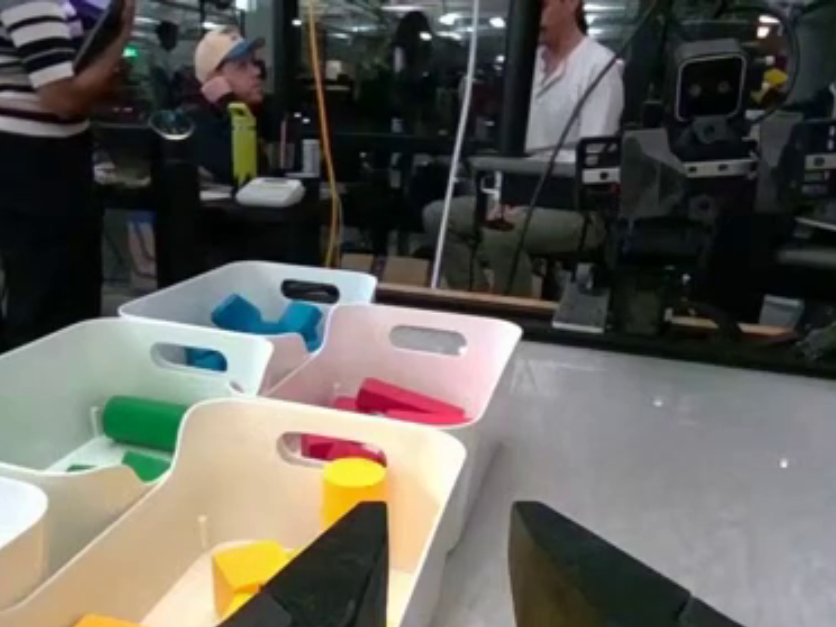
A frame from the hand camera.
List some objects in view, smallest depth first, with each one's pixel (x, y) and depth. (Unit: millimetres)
yellow block: [347, 482], 333 mm
green cylinder: [126, 421], 479 mm
blue block: [210, 360], 483 mm
red block: [374, 396], 521 mm
white plastic bin: [459, 360], 527 mm
blue block: [234, 313], 596 mm
blue block: [300, 317], 602 mm
white plastic bin: [264, 284], 660 mm
yellow bottle: [243, 124], 2315 mm

